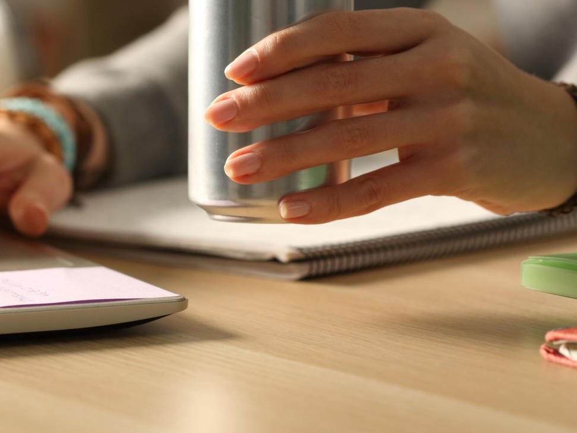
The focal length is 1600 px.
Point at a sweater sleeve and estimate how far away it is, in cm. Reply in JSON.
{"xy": [140, 100], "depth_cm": 95.1}
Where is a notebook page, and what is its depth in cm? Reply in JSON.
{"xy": [242, 240], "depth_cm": 71.5}
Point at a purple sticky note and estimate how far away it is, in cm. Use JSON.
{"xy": [50, 286], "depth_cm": 62.9}
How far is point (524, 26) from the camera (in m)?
0.98
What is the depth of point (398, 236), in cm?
72.2
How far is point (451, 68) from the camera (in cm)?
62.5
